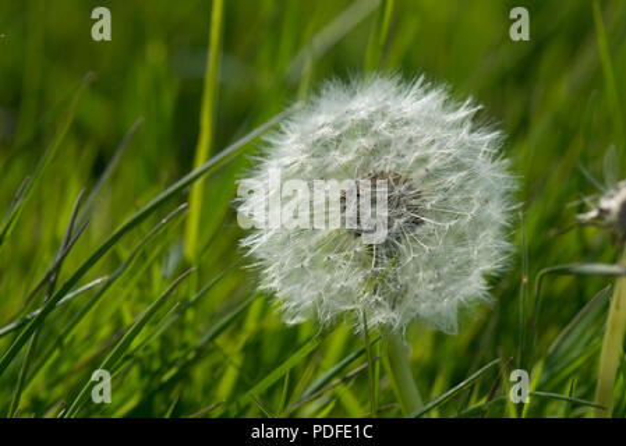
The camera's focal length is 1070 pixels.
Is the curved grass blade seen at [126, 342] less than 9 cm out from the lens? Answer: nope
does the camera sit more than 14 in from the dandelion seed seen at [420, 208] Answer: nope
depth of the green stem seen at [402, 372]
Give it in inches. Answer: 7.2
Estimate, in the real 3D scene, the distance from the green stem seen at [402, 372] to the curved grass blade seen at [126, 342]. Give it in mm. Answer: 47
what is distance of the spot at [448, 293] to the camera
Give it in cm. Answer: 18.8
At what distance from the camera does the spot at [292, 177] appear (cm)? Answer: 19.2
